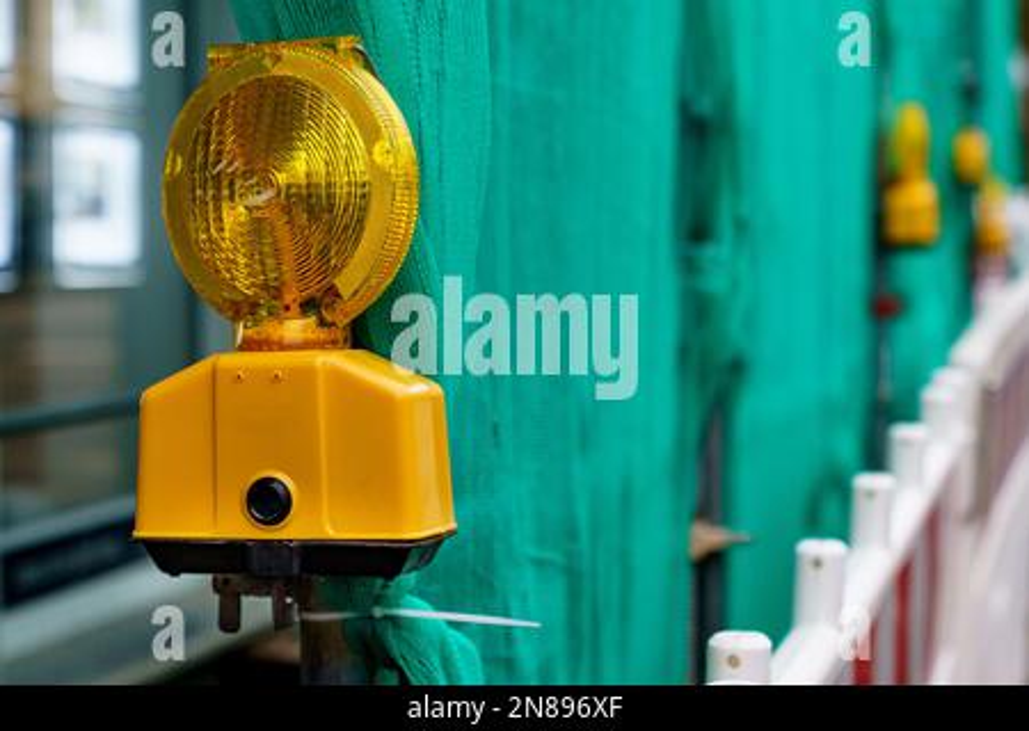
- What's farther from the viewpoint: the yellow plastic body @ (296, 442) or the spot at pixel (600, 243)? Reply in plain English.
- From the camera's viewpoint, the farther of the yellow plastic body @ (296, 442) and the spot at pixel (600, 243) is the spot at pixel (600, 243).
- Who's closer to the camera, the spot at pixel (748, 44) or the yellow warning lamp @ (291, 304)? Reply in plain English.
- In the depth comparison of the spot at pixel (748, 44) and the yellow warning lamp @ (291, 304), the closer one is the yellow warning lamp @ (291, 304).
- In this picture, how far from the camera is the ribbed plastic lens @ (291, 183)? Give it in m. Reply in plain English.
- The depth of the ribbed plastic lens @ (291, 183) is 1.54 metres.
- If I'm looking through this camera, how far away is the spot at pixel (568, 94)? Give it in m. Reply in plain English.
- The camera depth at the spot at pixel (568, 94) is 1.86 metres.
